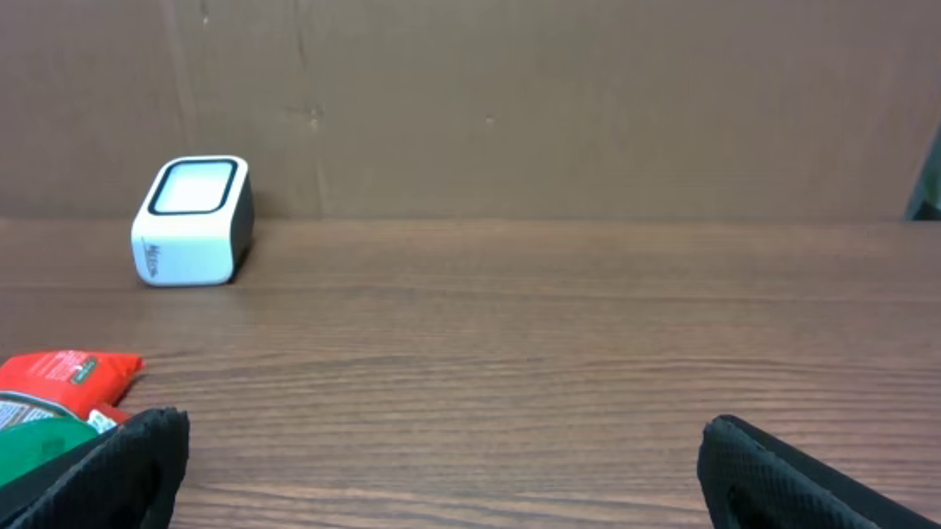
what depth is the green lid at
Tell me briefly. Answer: Roughly 22.8 cm.
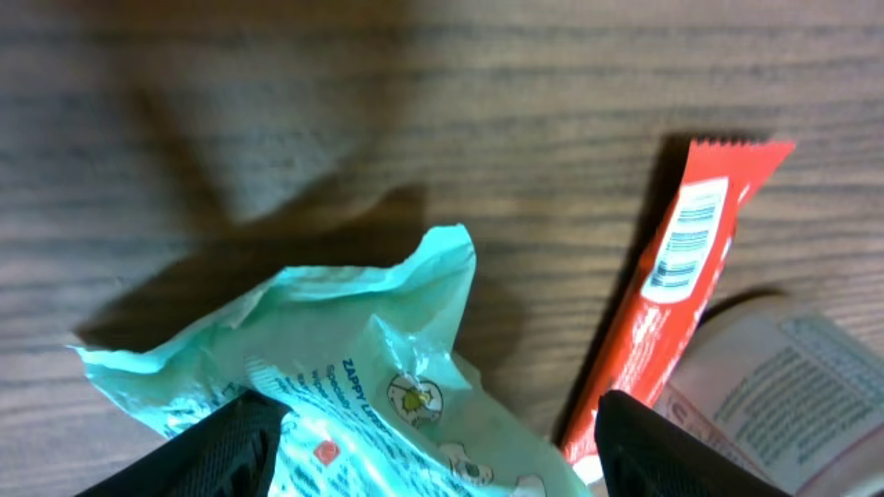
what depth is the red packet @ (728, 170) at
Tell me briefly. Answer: Roughly 10.5 cm.
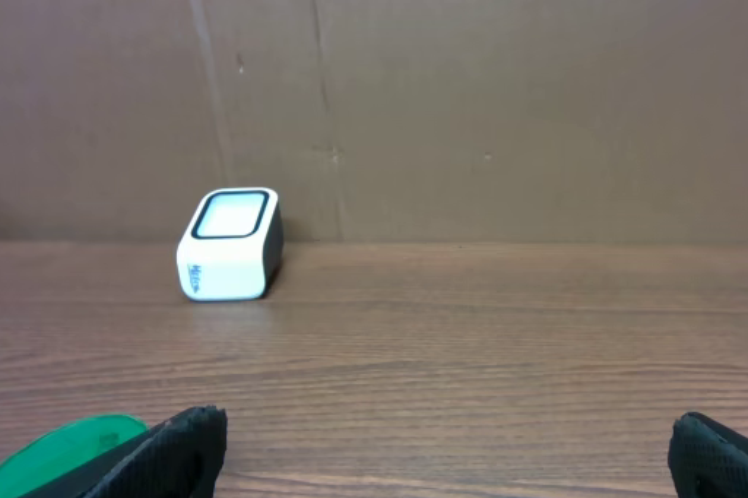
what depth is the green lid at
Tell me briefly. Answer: Roughly 22.8 cm.
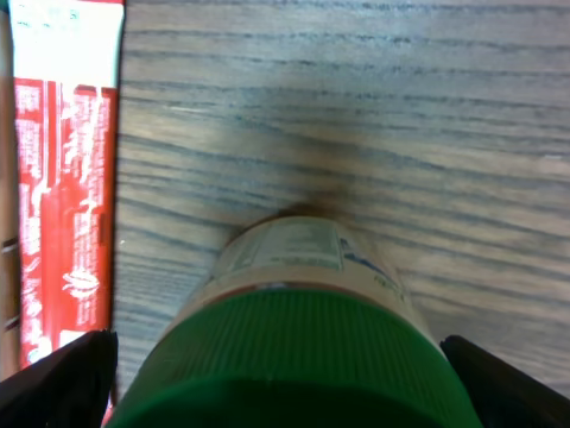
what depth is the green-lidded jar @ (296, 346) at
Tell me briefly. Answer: Roughly 6.1 cm.
